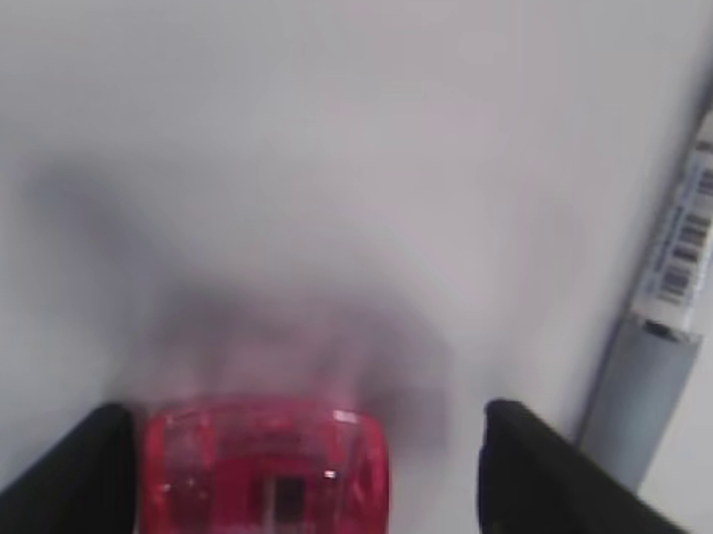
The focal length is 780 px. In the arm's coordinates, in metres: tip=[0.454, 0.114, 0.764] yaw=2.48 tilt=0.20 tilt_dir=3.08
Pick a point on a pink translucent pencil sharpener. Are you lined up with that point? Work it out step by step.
Pink translucent pencil sharpener: at (263, 523)
Going straight down, the gripper lands at: (306, 458)
Gap right in the image ~ -0.008 m
Gap up in the image ~ -0.004 m
Image right, in the arm's axes = (cos(yaw), sin(yaw)) = (cos(2.48), sin(2.48)) = (-0.789, 0.614)
Image up, in the arm's axes = (-sin(yaw), cos(yaw)) = (-0.614, -0.789)
Move = gap right * image right + gap up * image up = -0.008 * (-0.789, 0.614) + (-0.004) * (-0.614, -0.789) = (0.009, -0.002) m
New position = tip + move = (0.454, 0.114) + (0.009, -0.002) = (0.463, 0.112) m
Distance to move = sqrt(0.009**2 + (-0.002)**2) = 0.009 m
Lined up (within 0.02 m)? 0.009 < 0.02, so yes
